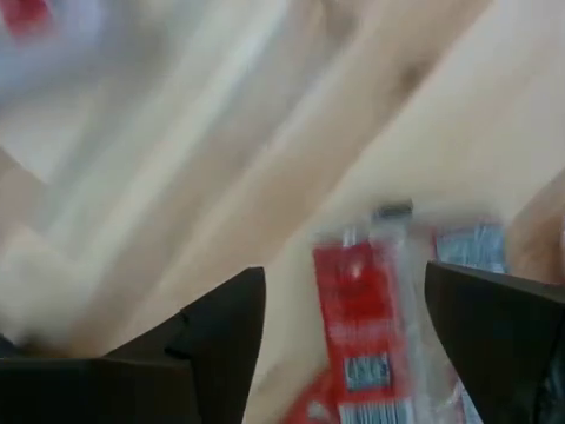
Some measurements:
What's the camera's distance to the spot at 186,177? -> The depth is 23.2 cm.
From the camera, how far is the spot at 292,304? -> 23.6 cm.
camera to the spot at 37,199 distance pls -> The depth is 23.6 cm.
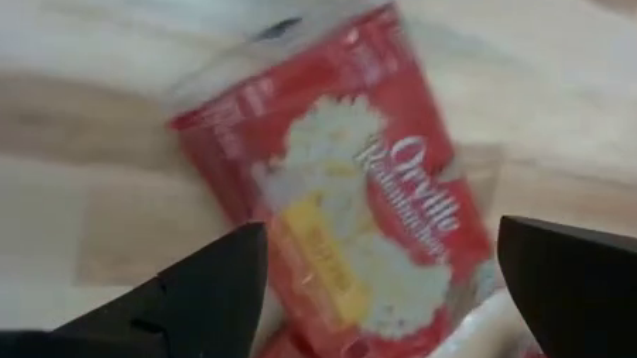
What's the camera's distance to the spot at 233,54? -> The depth is 18.7 cm.
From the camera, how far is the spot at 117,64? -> 16.7 cm.
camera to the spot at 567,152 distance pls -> The depth is 32.4 cm.
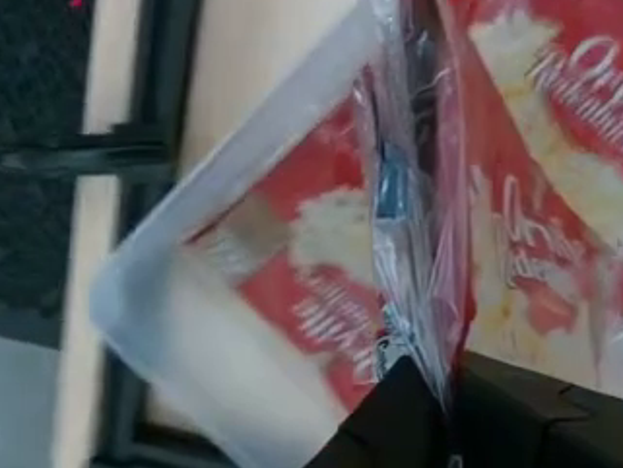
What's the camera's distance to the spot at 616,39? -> The depth is 27.6 cm.
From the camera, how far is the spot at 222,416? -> 34.3 cm.
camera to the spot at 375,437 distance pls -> The depth is 7.2 cm.
